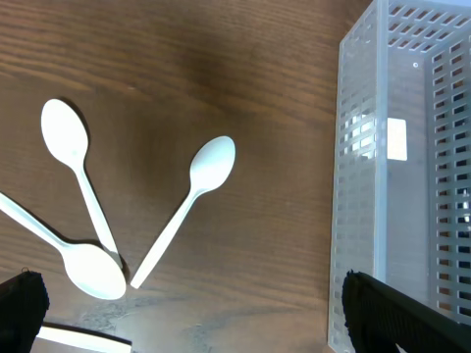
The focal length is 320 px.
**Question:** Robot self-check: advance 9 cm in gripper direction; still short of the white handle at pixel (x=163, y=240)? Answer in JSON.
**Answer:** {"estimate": true}

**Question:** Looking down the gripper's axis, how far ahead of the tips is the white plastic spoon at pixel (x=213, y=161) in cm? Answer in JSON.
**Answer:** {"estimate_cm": 21.8}

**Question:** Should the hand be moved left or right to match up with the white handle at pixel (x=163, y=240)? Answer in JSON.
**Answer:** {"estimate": "left"}

